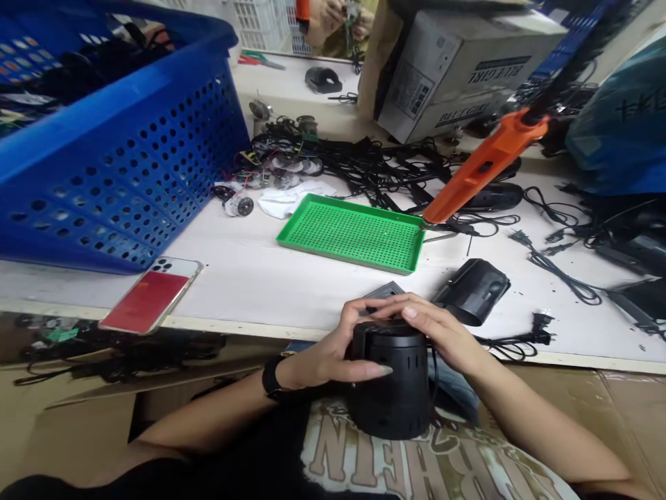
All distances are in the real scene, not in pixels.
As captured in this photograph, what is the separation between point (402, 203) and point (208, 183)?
0.373m

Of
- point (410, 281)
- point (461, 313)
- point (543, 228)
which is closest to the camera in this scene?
point (461, 313)

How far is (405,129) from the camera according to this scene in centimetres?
52.9

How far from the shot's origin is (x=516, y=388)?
0.209m

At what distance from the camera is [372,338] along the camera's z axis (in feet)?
0.702

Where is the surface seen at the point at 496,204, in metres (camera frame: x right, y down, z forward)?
(0.325, -0.120, 0.413)

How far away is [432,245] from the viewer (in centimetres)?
41.7

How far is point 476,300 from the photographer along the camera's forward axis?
287mm

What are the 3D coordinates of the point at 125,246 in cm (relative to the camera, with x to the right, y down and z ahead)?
(-28.2, -0.5, 34.1)

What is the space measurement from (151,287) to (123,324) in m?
0.072

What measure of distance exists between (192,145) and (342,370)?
442 millimetres

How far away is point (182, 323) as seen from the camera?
355mm

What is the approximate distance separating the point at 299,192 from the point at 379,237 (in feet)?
0.668

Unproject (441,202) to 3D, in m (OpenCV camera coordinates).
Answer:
(0.127, -0.073, 0.250)

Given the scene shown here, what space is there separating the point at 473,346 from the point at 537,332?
210mm

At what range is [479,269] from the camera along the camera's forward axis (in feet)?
1.044

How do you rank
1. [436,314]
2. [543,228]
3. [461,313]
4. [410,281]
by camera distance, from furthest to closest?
[543,228] → [410,281] → [461,313] → [436,314]

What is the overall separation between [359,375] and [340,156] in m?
0.542

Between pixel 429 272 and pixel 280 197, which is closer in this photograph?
pixel 429 272

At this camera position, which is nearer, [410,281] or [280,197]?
[410,281]

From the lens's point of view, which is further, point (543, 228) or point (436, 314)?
point (543, 228)

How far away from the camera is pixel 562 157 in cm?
54.5

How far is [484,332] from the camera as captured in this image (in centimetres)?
32.7
